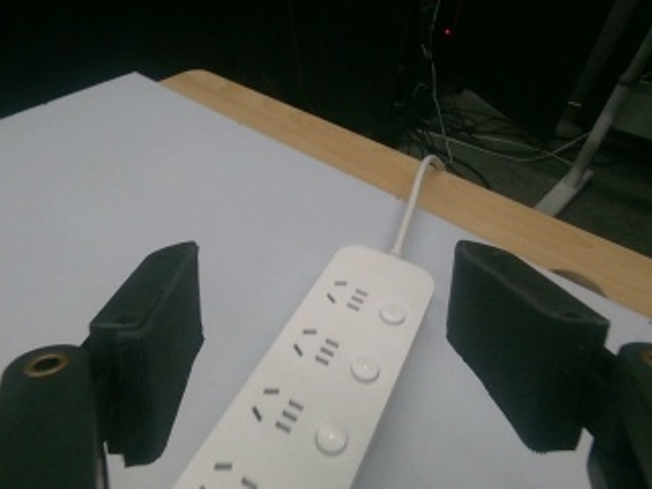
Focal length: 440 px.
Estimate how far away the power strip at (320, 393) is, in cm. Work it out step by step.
Physical size: about 6.6 cm
Edge pixels: (265, 355), (374, 430)
Size in pixels = sqrt((374 - 265)^2 + (430 - 355)^2) = 132 px
Distance = focal length * physical size / size in pixels = 440 * 6.6 / 132 = 22.0 cm
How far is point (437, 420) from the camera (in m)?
0.246
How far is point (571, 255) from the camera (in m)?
0.370
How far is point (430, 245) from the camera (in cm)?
34.9
